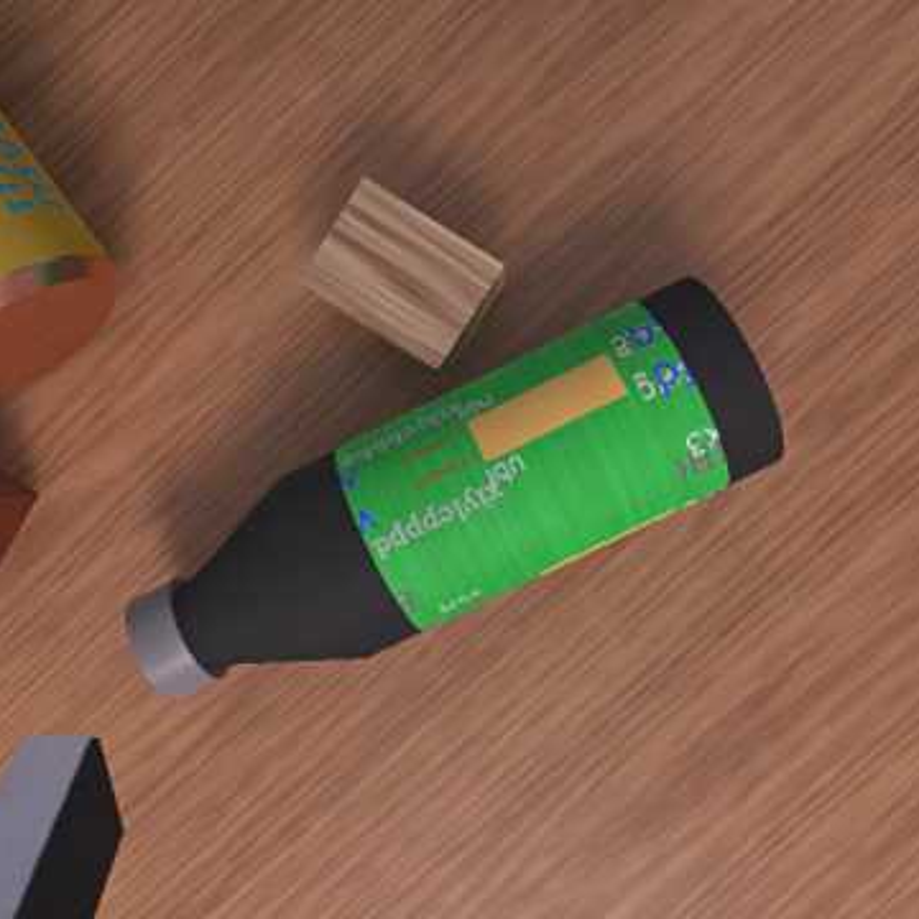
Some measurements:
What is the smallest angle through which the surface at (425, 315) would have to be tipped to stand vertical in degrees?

90

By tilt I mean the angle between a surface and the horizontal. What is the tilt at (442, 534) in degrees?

10

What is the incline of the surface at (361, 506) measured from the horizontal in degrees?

22

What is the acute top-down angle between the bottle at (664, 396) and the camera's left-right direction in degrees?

26

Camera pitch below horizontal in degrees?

87

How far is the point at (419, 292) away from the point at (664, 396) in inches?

3

